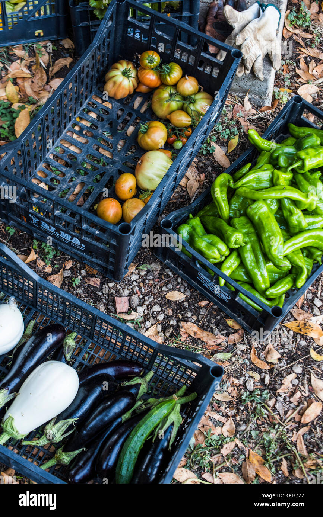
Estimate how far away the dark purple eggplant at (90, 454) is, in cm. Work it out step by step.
Opposite edges: (120, 416), (84, 482)
Physical size ~ 40.1 cm
Apparent size = sqrt((120 - 84)**2 + (482 - 416)**2) = 75 px
Focal length ~ 440 px
Distance = focal length * physical size / apparent size = 440 * 40.1 / 75 = 235.3 cm
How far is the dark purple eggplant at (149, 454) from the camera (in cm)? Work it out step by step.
Opposite edges: (171, 424), (148, 483)
Physical size ~ 32.6 cm
Apparent size = sqrt((171 - 148)**2 + (483 - 424)**2) = 63 px
Distance = focal length * physical size / apparent size = 440 * 32.6 / 63 = 227.7 cm
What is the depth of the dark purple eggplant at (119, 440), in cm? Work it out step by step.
Opposite edges: (137, 414), (102, 478)
Physical size ~ 39.2 cm
Apparent size = sqrt((137 - 102)**2 + (478 - 414)**2) = 73 px
Distance = focal length * physical size / apparent size = 440 * 39.2 / 73 = 236.3 cm
